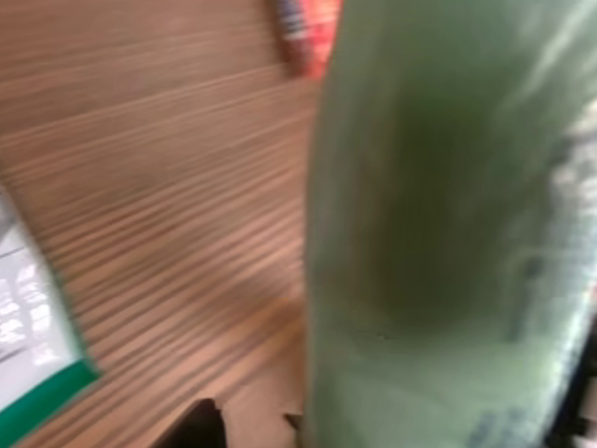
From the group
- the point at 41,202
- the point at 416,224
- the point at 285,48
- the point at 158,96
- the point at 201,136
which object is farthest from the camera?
the point at 285,48

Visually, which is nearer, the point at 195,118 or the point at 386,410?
the point at 386,410

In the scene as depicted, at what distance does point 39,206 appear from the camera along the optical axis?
261 mm

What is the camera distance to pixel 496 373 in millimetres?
67

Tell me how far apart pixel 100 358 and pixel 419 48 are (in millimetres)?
269

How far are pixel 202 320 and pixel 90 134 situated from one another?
0.389ft

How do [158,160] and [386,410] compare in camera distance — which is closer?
[386,410]

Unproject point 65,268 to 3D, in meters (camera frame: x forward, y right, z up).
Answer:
(0.273, -0.103, -0.020)

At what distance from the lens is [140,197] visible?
0.297 m

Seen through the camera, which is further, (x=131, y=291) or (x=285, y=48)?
(x=285, y=48)

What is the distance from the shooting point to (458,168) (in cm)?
5.9

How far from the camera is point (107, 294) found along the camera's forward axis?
0.952 feet

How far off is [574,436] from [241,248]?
0.253m

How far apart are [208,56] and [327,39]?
8.0 cm

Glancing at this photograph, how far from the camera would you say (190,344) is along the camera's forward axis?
1.085ft

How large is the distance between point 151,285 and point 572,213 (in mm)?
270

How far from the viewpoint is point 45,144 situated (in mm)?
259

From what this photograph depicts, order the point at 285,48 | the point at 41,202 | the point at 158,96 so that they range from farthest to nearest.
the point at 285,48 > the point at 158,96 > the point at 41,202

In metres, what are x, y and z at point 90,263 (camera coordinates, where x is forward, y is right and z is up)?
(0.282, -0.094, -0.018)

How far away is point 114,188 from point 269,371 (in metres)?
0.160

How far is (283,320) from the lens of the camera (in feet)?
1.264

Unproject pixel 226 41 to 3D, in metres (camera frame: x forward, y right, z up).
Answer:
(0.324, -0.038, 0.098)

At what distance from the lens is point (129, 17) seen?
28.1cm
